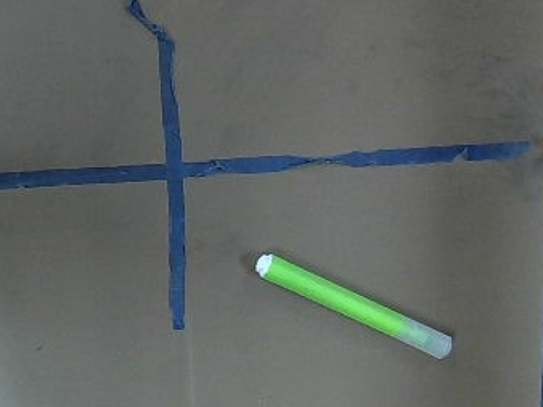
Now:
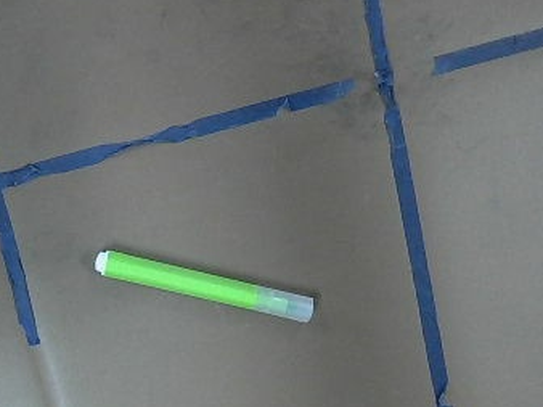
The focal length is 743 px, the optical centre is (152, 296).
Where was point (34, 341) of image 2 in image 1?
[179, 326]
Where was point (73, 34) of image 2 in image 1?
[284, 48]
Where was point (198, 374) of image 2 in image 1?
[325, 387]
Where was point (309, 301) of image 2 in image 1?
[446, 339]
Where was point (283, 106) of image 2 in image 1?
[461, 154]
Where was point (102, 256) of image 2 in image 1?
[264, 259]
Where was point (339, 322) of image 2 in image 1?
[468, 364]
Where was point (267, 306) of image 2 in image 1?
[407, 336]
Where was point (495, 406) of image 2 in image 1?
out of view
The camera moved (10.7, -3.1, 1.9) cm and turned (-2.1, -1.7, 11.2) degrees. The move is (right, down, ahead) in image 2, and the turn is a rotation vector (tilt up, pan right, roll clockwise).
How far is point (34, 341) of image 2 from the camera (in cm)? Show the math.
Match in image 1: (179, 326)
Lens distortion: small
With the camera's turn undone = (179, 326) rotated by (2.1, 1.7, -11.2) degrees = (204, 291)
Disparity in x = 204 − 34 = 170 px
Pixels from centre = 204 − 152 = 52 px
Depth = (focal length × move right − pixels from centre × move ahead) ÷ disparity = (743 × 10.7 − 52 × 1.9) ÷ 170 = (7950.1 − 98.8) ÷ 170 = 7851.3 ÷ 170 = 46.2 cm
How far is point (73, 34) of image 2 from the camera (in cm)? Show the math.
Match in image 1: (284, 48)
Lens distortion: small
With the camera's turn undone = (284, 48) rotated by (2.1, 1.7, -11.2) degrees = (254, -7)
Disparity in x = 254 − 73 = 181 px
Pixels from centre = 254 − 152 = 102 px
Depth = (focal length × move right − pixels from centre × move ahead) ÷ disparity = (743 × 10.7 − 102 × 1.9) ÷ 181 = (7950.1 − 193.8) ÷ 181 = 7756.3 ÷ 181 = 42.9 cm
